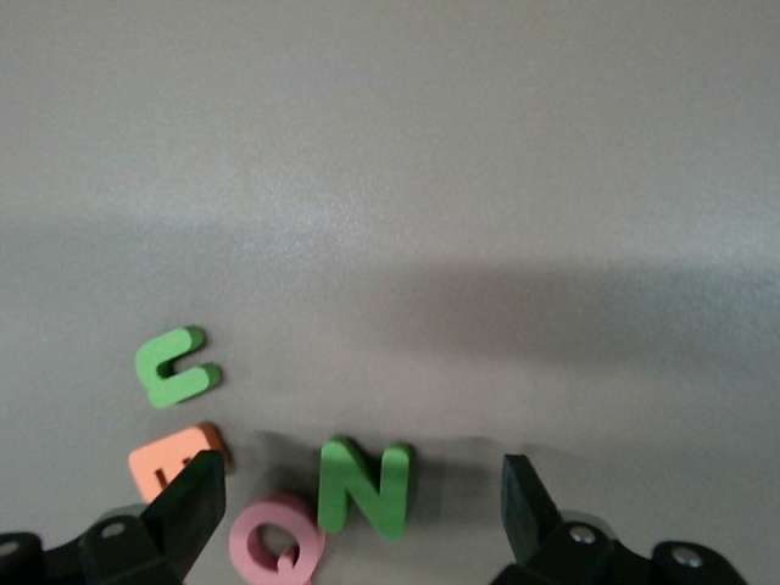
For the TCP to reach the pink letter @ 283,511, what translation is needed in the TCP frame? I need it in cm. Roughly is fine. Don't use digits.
three centimetres left, then one centimetre down, then one centimetre back
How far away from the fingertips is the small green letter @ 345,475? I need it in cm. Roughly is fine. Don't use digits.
one centimetre
